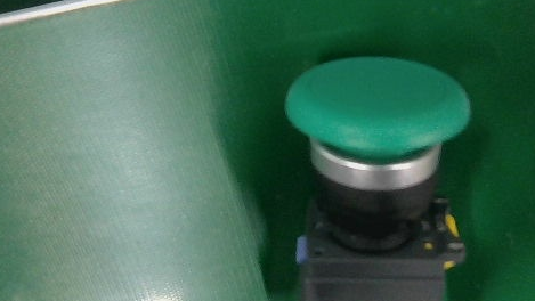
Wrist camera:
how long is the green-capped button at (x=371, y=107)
Approx. 39 mm.
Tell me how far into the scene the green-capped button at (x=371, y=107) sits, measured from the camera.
Approx. 110 mm.
